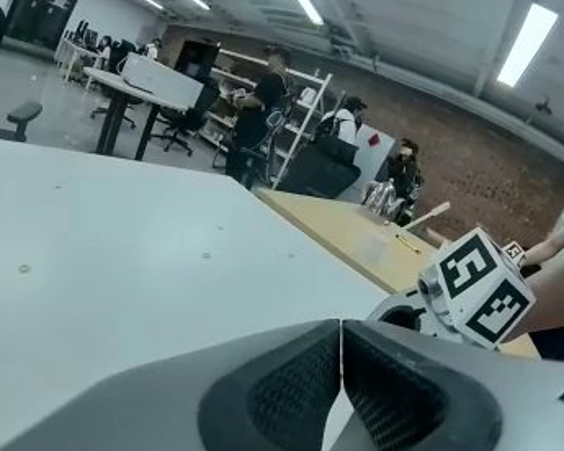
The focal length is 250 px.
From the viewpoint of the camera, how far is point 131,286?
24.8cm

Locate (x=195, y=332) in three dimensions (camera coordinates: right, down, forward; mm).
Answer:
(-87, 104, 237)

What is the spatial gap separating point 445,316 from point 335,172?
1.551 metres

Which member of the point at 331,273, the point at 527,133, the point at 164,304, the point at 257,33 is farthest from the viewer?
the point at 257,33

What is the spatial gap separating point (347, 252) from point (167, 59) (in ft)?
20.753

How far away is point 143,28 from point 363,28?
500.5cm

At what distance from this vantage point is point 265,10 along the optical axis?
3474mm

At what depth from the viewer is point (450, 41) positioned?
2045 mm

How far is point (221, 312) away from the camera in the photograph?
0.275 metres

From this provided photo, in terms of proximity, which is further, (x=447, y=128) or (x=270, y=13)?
(x=270, y=13)

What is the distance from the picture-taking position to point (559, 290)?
15.0 cm

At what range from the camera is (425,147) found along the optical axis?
311.6 cm

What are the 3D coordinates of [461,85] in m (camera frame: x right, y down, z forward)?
(2.614, -2.099, 2.713)

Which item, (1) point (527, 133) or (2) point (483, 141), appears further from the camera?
(2) point (483, 141)

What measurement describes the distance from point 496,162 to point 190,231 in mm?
3933

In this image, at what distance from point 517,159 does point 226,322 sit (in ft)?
13.480

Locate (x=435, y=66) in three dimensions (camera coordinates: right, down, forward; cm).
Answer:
(216.5, -235.0, 271.9)

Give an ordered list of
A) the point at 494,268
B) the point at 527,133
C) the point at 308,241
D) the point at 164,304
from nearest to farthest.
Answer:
the point at 494,268 < the point at 164,304 < the point at 308,241 < the point at 527,133

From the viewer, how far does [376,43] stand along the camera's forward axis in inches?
119.86

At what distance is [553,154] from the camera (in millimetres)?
2010

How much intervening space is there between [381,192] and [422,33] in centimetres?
274.3

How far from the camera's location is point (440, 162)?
3021 mm

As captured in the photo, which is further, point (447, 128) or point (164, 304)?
point (447, 128)
